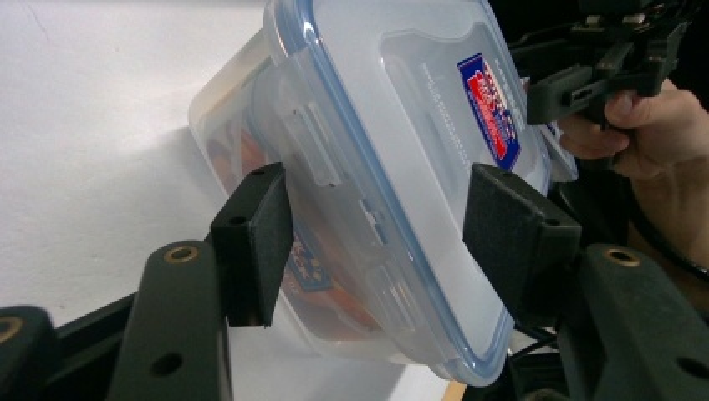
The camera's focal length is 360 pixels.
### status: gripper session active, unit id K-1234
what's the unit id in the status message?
the unit id is K-1234.

### If I'm looking through this camera, how far away is the container at (393, 126)? [millimeters]
Approximately 99 mm

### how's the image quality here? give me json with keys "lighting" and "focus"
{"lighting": "bright enough on the left, dark in the top right corner", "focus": "a bit soft"}

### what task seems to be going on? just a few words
handling a plastic box with grippers

### Is it the case that the spot at (268, 101) is closer to the camera than the spot at (656, 181)? True or false?
True

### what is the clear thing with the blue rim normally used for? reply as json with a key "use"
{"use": "storing food or small items"}

